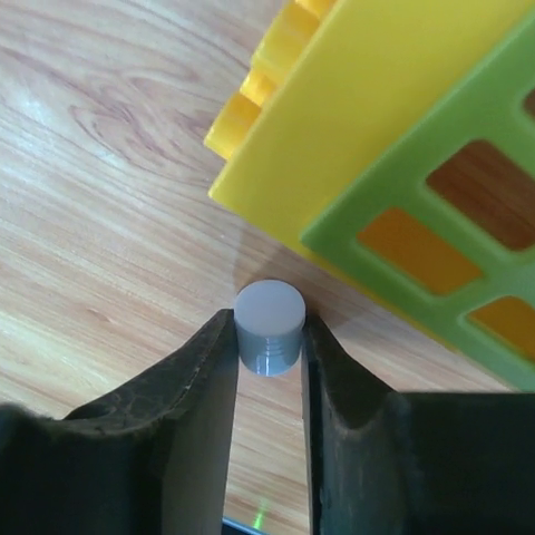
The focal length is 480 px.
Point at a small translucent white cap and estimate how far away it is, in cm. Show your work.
Pixel: (268, 303)
Opposite edges: (269, 280), (269, 375)
Apparent size = 375 − 280 = 95 px
Physical size ≈ 3.0 cm
Distance from the camera = focal length × physical size ÷ apparent size = 480 × 3.0 ÷ 95 = 15.2 cm
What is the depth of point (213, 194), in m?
0.07
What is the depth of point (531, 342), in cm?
7.7
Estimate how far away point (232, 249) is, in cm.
13.4
